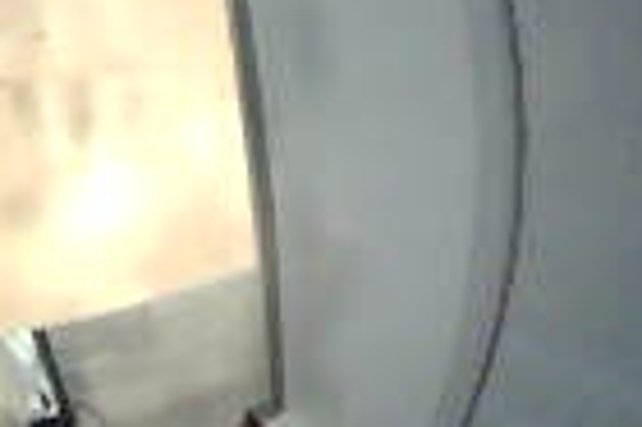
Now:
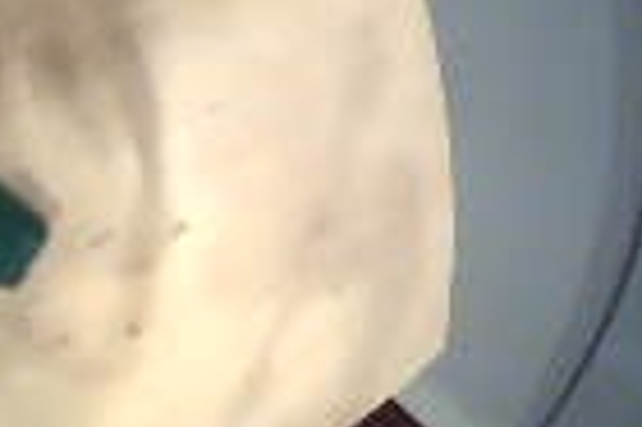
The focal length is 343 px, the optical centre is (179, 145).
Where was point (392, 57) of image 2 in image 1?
[186, 4]
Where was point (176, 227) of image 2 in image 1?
[41, 40]
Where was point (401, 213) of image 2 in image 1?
[185, 97]
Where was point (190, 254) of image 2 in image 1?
[43, 57]
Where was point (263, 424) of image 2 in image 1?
[65, 229]
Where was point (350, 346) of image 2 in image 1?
[141, 188]
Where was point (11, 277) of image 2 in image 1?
out of view
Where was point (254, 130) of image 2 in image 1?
[92, 10]
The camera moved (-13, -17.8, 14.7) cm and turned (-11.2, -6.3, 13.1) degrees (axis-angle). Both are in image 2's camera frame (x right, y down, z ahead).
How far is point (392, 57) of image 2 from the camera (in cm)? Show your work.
Same point in image 1: (186, 4)
Lens distortion: too large to triangulate
Depth by eye ≈ 19.0 cm
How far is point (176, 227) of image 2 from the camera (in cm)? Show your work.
Same point in image 1: (41, 40)
Lens distortion: too large to triangulate
Depth by eye ≈ 16.7 cm
